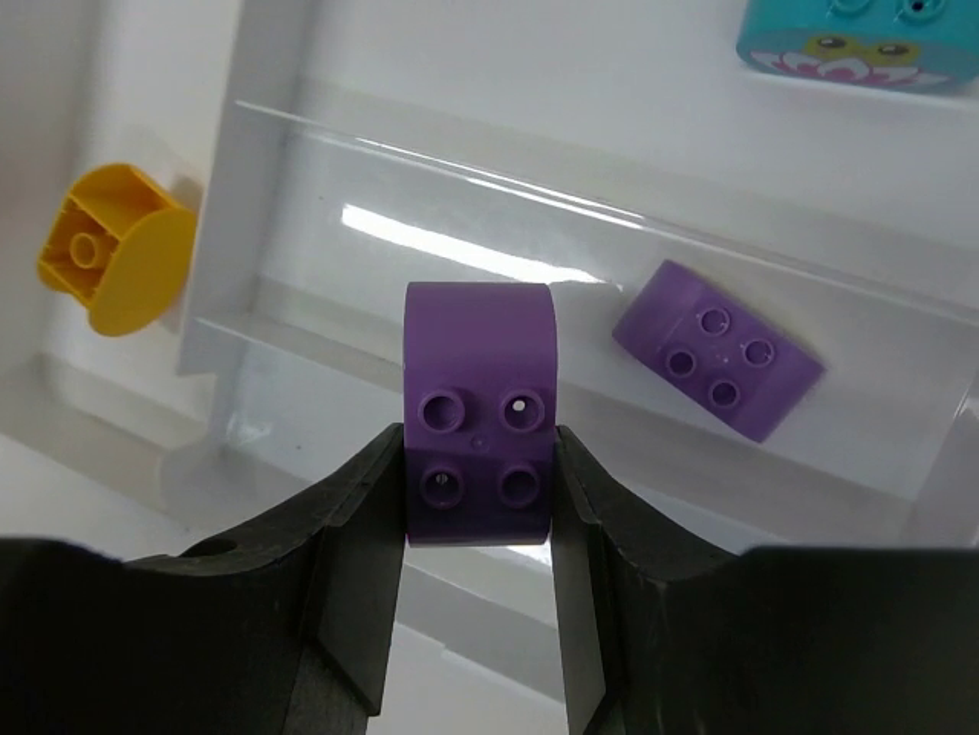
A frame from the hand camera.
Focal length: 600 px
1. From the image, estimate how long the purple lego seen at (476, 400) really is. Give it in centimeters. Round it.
Approx. 6 cm
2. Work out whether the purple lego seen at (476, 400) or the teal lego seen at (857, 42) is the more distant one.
The teal lego
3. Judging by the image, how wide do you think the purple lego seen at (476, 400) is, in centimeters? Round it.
Approx. 3 cm
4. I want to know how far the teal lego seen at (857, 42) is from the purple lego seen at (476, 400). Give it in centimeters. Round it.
Approx. 14 cm
